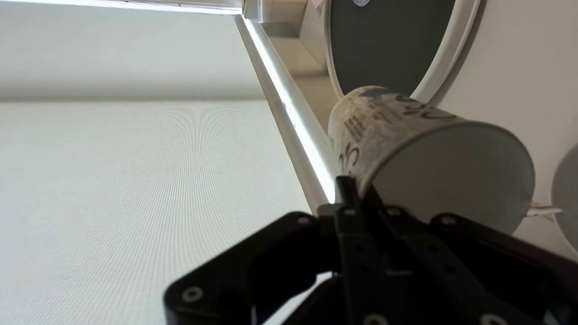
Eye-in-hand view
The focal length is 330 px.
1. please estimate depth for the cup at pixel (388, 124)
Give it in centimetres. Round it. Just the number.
16
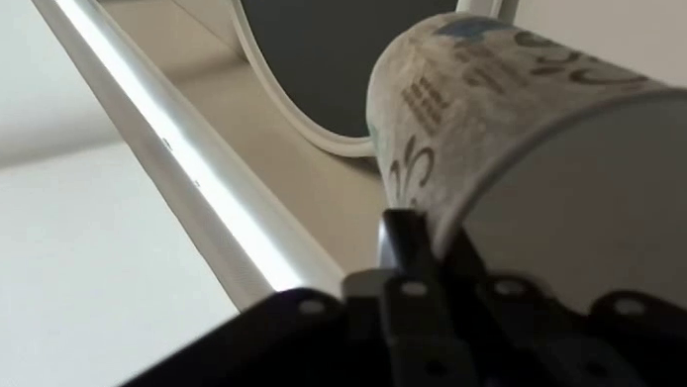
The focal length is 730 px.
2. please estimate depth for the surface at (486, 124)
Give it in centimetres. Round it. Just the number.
15
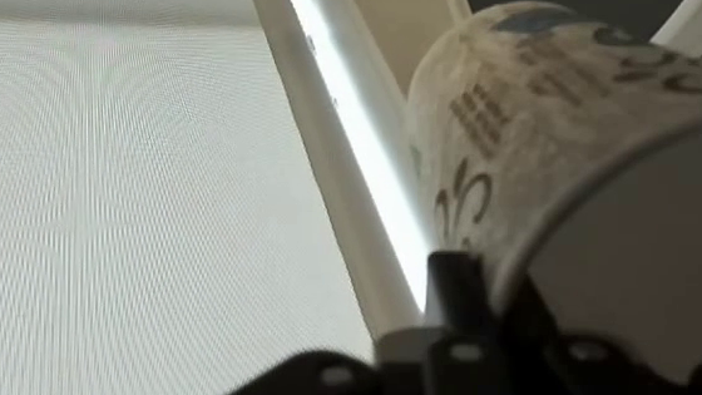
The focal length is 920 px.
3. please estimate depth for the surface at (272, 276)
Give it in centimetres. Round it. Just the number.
67
